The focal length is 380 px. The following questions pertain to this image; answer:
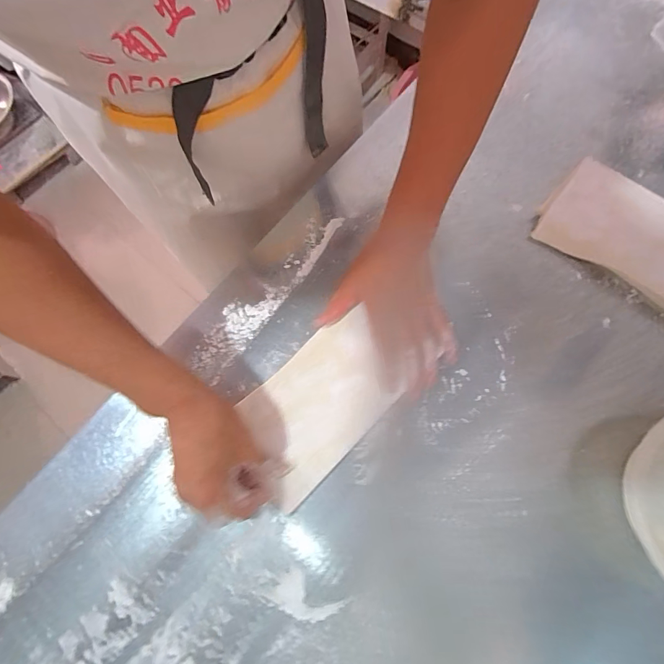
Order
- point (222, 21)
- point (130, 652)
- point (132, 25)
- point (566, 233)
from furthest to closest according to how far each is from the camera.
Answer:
point (566, 233)
point (130, 652)
point (222, 21)
point (132, 25)

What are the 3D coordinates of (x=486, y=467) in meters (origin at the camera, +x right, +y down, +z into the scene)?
(0.174, 0.152, 0.430)

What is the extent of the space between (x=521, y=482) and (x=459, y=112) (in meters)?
0.392

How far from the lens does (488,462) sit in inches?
16.97

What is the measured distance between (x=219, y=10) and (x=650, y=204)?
55.1 cm

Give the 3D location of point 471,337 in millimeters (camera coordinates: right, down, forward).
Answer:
(172, 6, 468)

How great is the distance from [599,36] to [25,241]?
83.5cm

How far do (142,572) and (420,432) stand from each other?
338 mm

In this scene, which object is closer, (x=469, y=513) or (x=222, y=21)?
(x=222, y=21)

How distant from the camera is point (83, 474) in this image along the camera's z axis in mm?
445

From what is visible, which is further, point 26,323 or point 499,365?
point 499,365

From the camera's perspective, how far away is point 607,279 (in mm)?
484

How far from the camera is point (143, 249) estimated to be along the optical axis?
5.622ft

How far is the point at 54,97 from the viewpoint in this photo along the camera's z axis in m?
0.385

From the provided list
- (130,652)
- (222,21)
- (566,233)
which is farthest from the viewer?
(566,233)

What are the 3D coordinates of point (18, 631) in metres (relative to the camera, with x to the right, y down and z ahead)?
(-0.329, 0.314, 0.399)

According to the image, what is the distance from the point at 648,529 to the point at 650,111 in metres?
0.564

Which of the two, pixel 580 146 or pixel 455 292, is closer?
pixel 455 292

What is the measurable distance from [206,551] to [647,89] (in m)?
0.865

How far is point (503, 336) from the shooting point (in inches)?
18.42

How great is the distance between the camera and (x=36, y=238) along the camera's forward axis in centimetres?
31.3

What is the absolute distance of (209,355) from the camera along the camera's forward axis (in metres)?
0.477

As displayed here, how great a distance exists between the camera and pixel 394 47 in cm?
155.6
